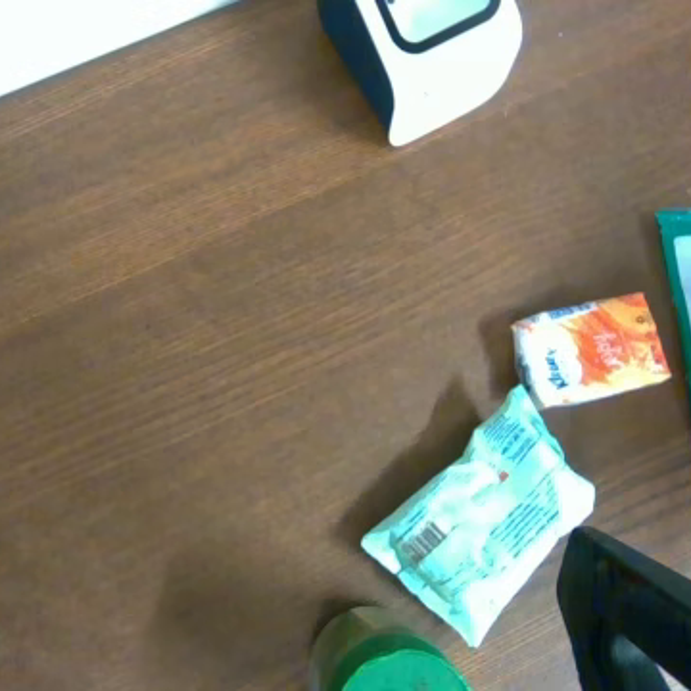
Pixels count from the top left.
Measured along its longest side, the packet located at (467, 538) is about 11.2 cm.
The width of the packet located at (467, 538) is 6.8 cm.
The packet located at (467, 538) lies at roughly 34.0 cm from the camera.
